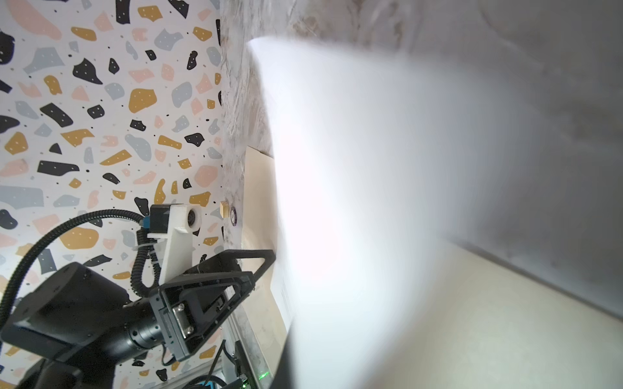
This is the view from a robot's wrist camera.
> Assess if the spot at pixel (392, 126) is at a larger distance from the camera than the spot at pixel (103, 162). (Y/N)
N
> Estimate how far from the lens the spot at pixel (106, 222) is. Give it in centimeters.
around 51.2 centimetres
> What's the z-distance of the spot at pixel (197, 324) from the camera in centimeters?
around 20.7 centimetres
> If you measured straight from the spot at pixel (392, 126) to the spot at pixel (103, 162) with a ruler, what would you get in centimeters?
around 61.3 centimetres
